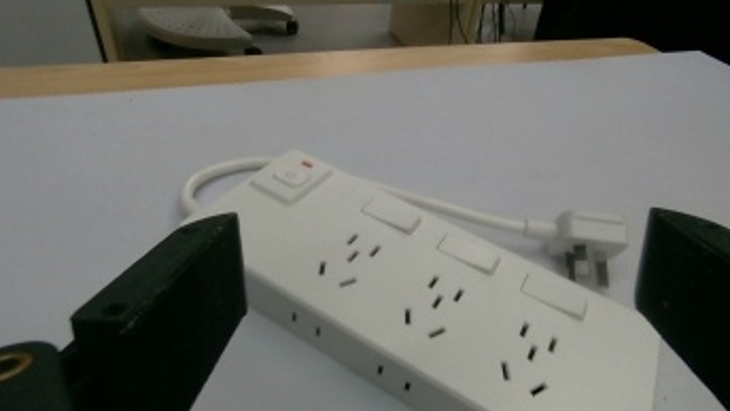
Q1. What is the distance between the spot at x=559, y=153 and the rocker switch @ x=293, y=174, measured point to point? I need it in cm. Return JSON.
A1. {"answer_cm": 22}

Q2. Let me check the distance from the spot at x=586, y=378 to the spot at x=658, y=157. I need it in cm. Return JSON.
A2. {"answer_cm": 27}

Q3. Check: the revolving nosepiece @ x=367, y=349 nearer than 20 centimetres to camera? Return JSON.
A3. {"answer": null}

